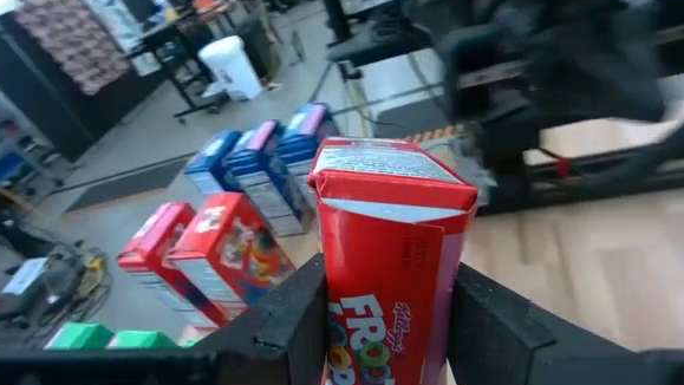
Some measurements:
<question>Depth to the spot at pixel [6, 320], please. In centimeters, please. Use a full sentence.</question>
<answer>From where the picture was taken, the spot at pixel [6, 320] is about 251.6 centimeters away.</answer>
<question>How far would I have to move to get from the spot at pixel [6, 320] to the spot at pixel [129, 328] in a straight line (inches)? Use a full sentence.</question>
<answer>The estimated distance from the spot at pixel [129, 328] to the spot at pixel [6, 320] is 44.8 inches.</answer>
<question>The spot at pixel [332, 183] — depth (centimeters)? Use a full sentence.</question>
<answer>In camera coordinates, the spot at pixel [332, 183] has a depth of 8.3 centimeters.</answer>
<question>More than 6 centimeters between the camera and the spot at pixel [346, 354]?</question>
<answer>Yes.</answer>
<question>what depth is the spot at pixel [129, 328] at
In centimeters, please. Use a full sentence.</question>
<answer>From where the picture was taken, the spot at pixel [129, 328] is about 208.5 centimeters away.</answer>
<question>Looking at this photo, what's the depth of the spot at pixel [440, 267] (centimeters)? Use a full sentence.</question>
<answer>In camera coordinates, the spot at pixel [440, 267] has a depth of 8.0 centimeters.</answer>
